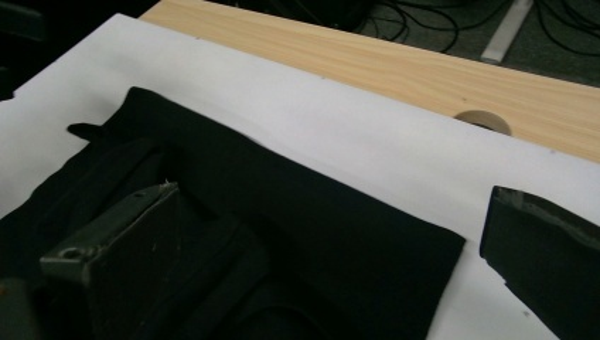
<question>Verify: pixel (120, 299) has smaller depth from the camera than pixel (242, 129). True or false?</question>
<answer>true</answer>
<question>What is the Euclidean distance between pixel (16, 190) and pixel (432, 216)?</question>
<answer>As the crow flies, pixel (16, 190) to pixel (432, 216) is 15.9 inches.</answer>
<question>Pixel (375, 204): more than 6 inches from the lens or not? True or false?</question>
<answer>true</answer>
